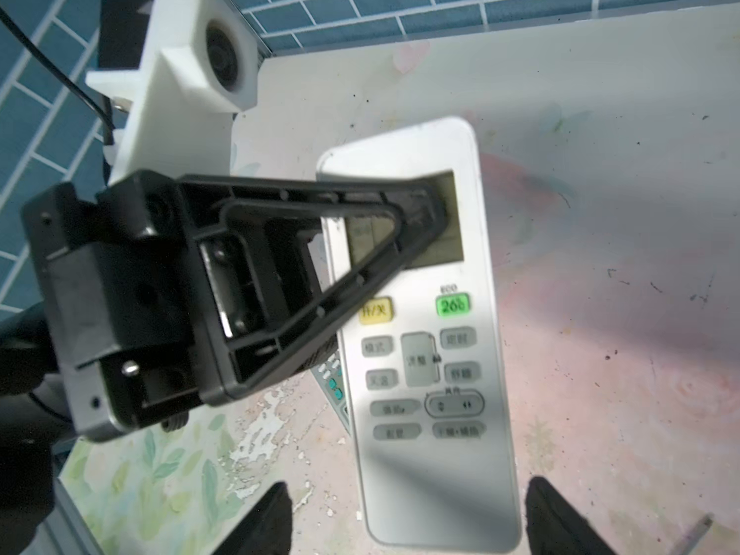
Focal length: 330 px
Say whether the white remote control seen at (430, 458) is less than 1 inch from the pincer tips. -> Yes
